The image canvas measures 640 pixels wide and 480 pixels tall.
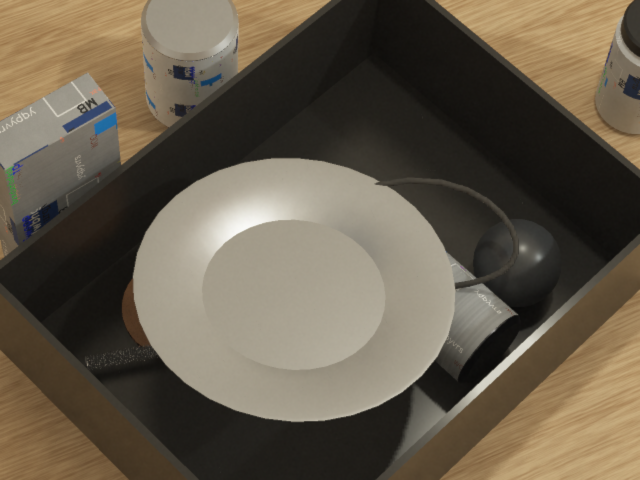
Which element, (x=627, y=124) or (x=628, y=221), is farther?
(x=627, y=124)

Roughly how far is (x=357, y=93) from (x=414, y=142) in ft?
0.211

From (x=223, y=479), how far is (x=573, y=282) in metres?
0.314

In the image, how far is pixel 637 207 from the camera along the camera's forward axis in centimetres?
137.5

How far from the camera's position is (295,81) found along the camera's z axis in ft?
4.758

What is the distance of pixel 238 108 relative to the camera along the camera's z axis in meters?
1.404

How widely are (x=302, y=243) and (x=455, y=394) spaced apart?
0.165 metres

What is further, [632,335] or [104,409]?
[632,335]

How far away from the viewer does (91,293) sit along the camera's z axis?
1.413 metres

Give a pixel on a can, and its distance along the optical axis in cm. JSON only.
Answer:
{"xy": [187, 53], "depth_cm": 139.3}

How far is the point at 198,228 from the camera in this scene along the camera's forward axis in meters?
1.340

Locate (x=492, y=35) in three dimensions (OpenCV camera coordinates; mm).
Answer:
(144, -170, 1548)

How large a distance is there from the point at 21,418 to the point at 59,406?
30 mm

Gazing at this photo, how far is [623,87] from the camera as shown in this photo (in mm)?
1455

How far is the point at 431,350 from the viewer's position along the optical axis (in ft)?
4.222

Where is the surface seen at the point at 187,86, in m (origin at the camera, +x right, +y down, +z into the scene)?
(-0.102, -0.118, 1.426)

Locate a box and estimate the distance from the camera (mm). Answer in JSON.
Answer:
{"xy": [54, 156], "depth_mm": 1286}

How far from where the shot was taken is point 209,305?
1.309 meters

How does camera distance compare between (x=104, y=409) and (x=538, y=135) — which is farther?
(x=538, y=135)
